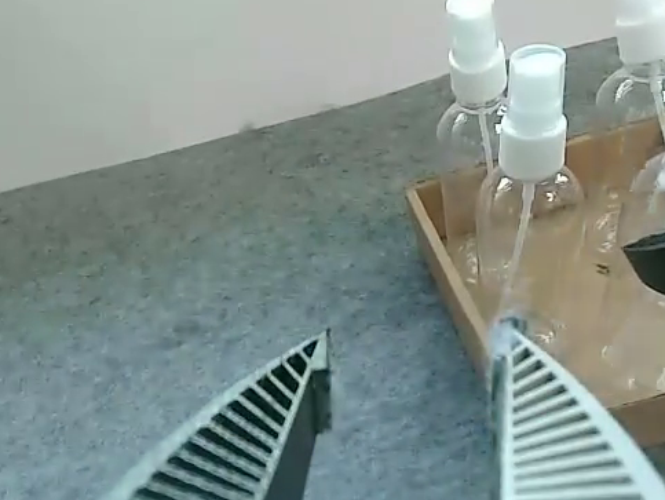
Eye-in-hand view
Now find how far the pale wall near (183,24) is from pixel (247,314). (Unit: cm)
22.6
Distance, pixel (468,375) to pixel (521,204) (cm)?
9.4
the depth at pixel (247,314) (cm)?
34.4
